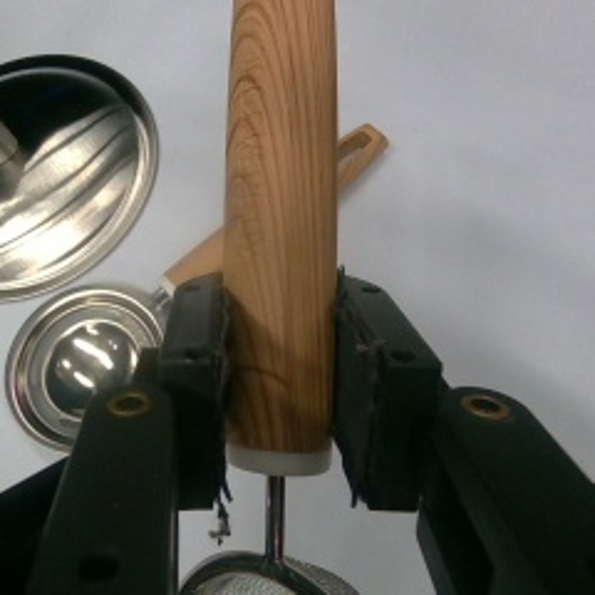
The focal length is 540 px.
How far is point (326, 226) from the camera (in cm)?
9.8
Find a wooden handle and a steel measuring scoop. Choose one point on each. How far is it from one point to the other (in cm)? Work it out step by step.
Wooden handle: pixel (278, 246), depth ~ 9.6 cm
Steel measuring scoop: pixel (23, 179), depth ~ 27.5 cm
Difference in the image plane ~ 12.3 cm
Depth difference = 27.5 - 9.6 = 17.9 cm
Straight-line distance = sqrt(difference in the image plane**2 + depth difference**2) = sqrt(12.3**2 + 17.9**2) = 21.7 cm
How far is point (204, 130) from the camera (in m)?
0.274
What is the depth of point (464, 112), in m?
0.254
